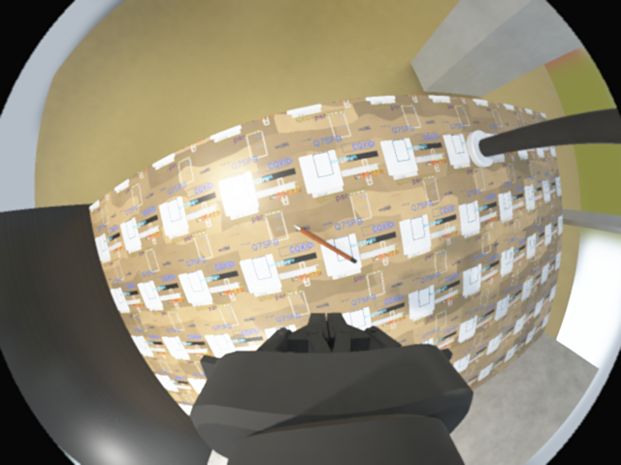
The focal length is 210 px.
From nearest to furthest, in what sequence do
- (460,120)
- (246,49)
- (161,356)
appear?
(460,120), (161,356), (246,49)

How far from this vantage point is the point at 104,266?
384 millimetres

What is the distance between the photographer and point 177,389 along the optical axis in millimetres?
444

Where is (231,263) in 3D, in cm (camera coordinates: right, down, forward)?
(-15.6, 6.0, 38.3)

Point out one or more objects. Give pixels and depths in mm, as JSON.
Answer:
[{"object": "pen", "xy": [326, 244], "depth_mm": 370}]

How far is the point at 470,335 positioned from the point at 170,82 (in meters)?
2.224

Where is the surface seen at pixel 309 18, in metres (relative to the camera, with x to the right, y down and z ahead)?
(-0.011, -1.657, 0.974)

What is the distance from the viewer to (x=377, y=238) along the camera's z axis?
37.9cm

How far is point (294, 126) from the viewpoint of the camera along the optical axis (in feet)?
1.146

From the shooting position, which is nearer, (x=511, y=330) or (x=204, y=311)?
(x=204, y=311)

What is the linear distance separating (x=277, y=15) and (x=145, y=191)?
1.738m

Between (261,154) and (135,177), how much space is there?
0.328m

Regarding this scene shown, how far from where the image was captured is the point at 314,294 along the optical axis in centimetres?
39.3

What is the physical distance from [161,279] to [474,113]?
2.860ft

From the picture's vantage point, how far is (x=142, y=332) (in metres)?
0.411

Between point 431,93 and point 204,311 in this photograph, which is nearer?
point 204,311

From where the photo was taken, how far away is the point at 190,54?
39.23 inches

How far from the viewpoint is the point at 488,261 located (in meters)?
0.391
